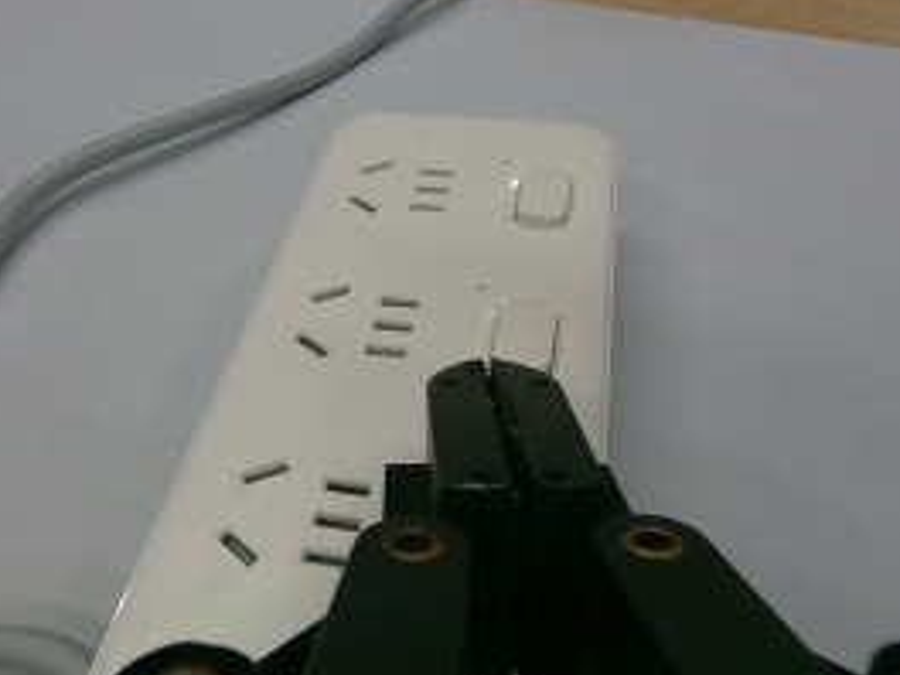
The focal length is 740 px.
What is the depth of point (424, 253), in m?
0.15
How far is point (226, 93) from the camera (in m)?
0.25
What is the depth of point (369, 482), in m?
0.12
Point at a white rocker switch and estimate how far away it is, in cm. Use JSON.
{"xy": [526, 332], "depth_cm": 13.7}
